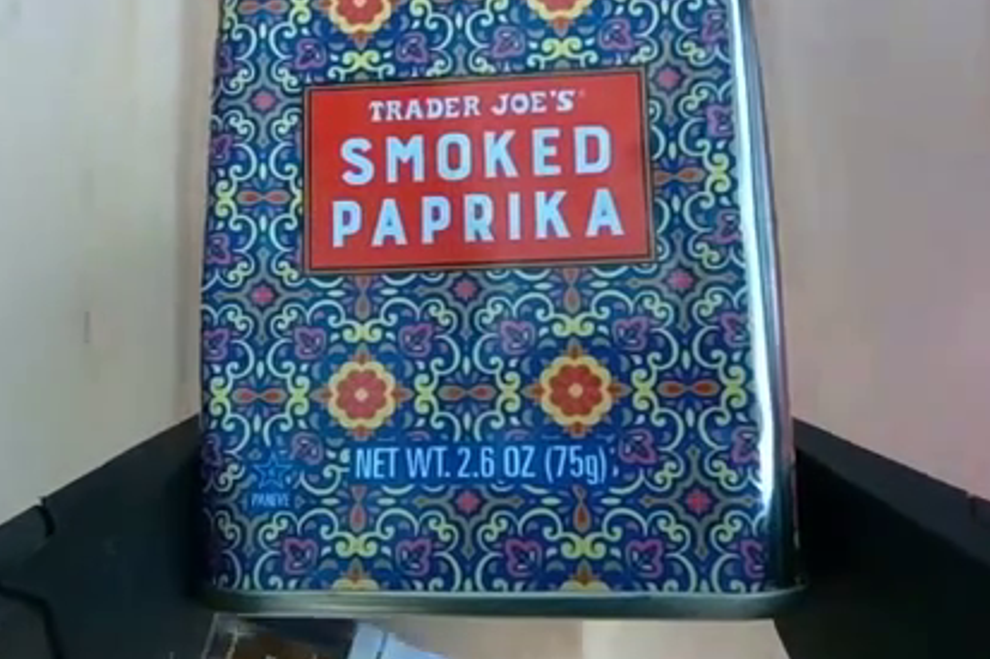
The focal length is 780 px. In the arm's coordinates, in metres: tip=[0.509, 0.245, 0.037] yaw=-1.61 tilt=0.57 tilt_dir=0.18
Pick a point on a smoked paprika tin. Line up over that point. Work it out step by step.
Smoked paprika tin: at (495, 372)
Going straight down, the gripper lands at: (501, 444)
Gap right in the picture ≈ 0.001 m
Gap up in the picture ≈ 0.006 m
Picture right, in the arm's axes = (cos(yaw), sin(yaw)) = (cos(-1.61), sin(-1.61)) = (-0.039, -0.999)
Picture up, in the arm's axes = (-sin(yaw), cos(yaw)) = (0.999, -0.039)
Move = gap right × picture right + gap up × picture up = 0.001 × (-0.039, -0.999) + 0.006 × (0.999, -0.039) = (0.006, -0.001) m
Goal = tip + move = (0.509, 0.245) + (0.006, -0.001) = (0.515, 0.244) m
Length of the move = √(0.006² + (-0.001)²) = 0.006 m
Already lined up (within 0.02 m)? 0.006 < 0.02, so yes
